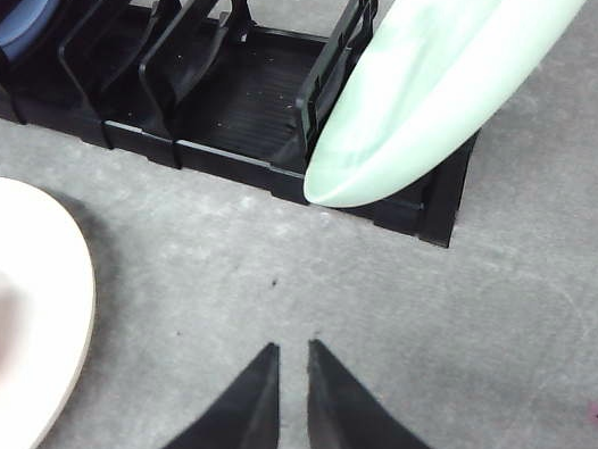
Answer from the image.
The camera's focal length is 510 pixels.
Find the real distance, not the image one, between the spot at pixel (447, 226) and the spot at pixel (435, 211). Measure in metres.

0.012 m

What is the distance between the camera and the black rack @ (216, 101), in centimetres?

33.7 cm

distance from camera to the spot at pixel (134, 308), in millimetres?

277 mm

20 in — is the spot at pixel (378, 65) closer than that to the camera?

Yes

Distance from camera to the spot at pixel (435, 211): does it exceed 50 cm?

No

